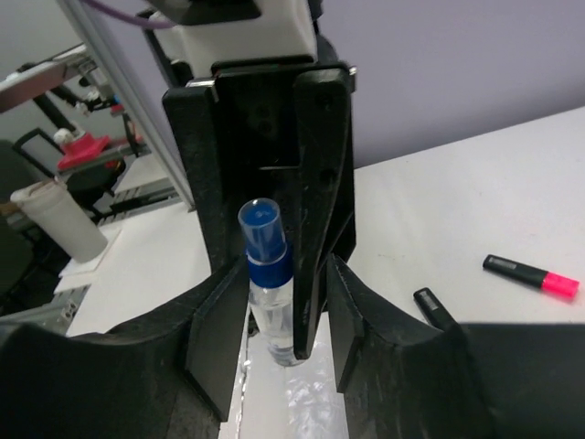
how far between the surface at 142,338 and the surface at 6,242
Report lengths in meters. Around 2.377 m.
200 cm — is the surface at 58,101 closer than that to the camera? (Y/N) Y
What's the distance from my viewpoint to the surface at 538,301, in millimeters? Close to 433 mm.
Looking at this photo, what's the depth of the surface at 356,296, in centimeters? Estimated at 9.6 cm.
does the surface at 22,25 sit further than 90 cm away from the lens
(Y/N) Y
